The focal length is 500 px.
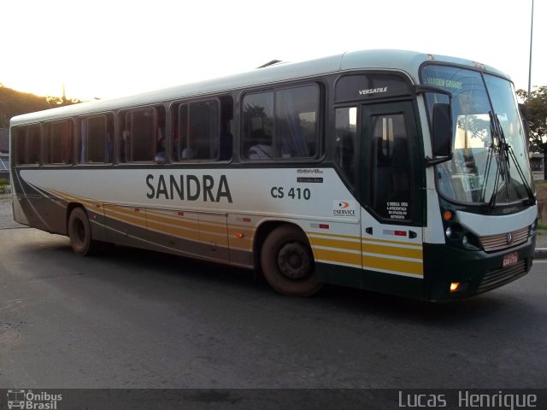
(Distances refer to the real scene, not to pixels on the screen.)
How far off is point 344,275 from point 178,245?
10.3ft

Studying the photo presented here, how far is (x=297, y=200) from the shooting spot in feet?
20.4

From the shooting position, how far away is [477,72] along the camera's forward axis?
18.6ft

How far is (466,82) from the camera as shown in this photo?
5504 millimetres

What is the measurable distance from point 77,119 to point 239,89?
184 inches

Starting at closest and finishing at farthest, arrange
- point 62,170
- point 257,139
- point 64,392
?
1. point 64,392
2. point 257,139
3. point 62,170

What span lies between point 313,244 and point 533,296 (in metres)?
2.99

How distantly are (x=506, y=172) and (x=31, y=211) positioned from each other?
33.3 feet

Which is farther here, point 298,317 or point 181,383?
point 298,317

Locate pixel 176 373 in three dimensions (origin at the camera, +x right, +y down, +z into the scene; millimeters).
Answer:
(-814, 1417, 4234)

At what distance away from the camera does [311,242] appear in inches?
241

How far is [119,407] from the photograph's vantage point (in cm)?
366

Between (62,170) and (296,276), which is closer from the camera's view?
(296,276)

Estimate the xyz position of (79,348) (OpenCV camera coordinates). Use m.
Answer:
(-1.87, 1.38, 4.87)

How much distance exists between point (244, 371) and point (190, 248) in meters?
3.74

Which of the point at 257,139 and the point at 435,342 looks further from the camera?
the point at 257,139

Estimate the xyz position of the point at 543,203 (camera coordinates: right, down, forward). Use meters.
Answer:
(9.37, -0.04, 17.53)

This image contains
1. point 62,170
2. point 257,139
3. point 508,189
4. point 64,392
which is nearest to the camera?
point 64,392

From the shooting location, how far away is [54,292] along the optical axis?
7078mm

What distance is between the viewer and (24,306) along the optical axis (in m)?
6.40

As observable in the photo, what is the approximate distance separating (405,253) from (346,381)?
5.65 feet

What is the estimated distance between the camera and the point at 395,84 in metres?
5.27

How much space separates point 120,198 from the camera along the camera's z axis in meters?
9.05
